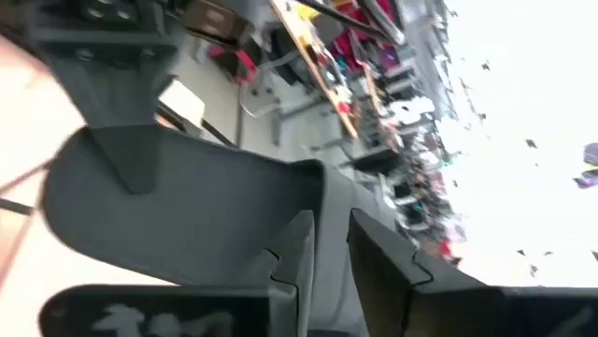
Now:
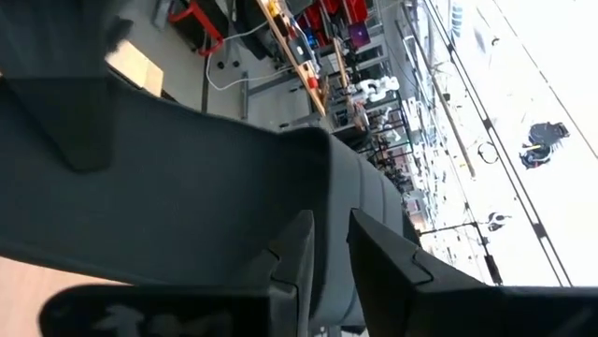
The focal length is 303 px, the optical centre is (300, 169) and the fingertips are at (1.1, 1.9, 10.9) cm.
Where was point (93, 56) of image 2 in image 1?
[147, 109]
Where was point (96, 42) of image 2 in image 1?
[149, 99]
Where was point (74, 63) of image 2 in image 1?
[133, 114]
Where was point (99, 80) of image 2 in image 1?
[150, 126]
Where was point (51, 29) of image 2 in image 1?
[120, 91]
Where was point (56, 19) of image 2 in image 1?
[123, 83]
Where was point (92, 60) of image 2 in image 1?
[146, 111]
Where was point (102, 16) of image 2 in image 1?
[153, 81]
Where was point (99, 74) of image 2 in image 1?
[151, 122]
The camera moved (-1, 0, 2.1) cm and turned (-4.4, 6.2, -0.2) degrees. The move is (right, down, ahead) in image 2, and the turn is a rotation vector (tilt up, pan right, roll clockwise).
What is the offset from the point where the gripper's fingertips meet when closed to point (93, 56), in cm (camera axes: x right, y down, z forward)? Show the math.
In image 1: (147, 109)
Lens distortion: small, but the point shifts too little to triangulate reliably
Depth ≈ 11.8 cm
Right of the camera = (x − centre x) × depth / focal length = (93 − 300) × 11.8 / 303 = -8.1 cm
Down from the camera = (y − centre y) × depth / focal length = (56 − 169) × 11.8 / 303 = -4.4 cm
Offset = (right, down, depth) − fingertips = (-8.1, -4.4, 11.8) − (1.1, 1.9, 10.9) = (-9.2, -6.3, 0.9) cm
Between the fingers? no
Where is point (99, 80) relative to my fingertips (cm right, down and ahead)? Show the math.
In image 1: (150, 126)
Lens distortion: small, but the point shifts too little to triangulate reliably
Depth ≈ 12.0 cm
Right of the camera = (x − centre x) × depth / focal length = (99 − 300) × 12.0 / 303 = -8.0 cm
Down from the camera = (y − centre y) × depth / focal length = (80 − 169) × 12.0 / 303 = -3.5 cm
Offset = (right, down, depth) − fingertips = (-8.0, -3.5, 12.0) − (1.1, 1.9, 10.9) = (-9.1, -5.4, 1.1) cm
Between the fingers? no
